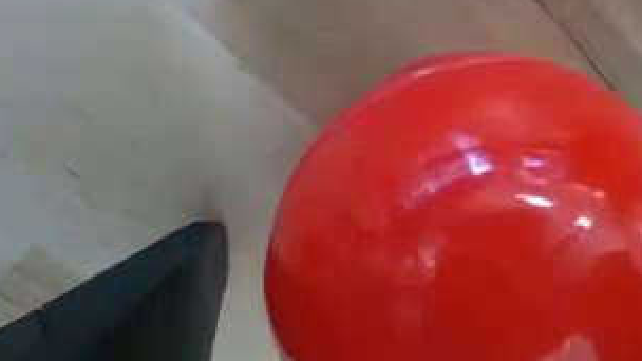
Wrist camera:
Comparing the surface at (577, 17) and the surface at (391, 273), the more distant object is the surface at (577, 17).
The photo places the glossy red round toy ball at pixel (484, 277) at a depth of 69mm.
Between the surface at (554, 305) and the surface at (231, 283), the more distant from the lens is the surface at (231, 283).
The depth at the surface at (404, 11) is 95mm.
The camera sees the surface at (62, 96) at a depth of 98mm.
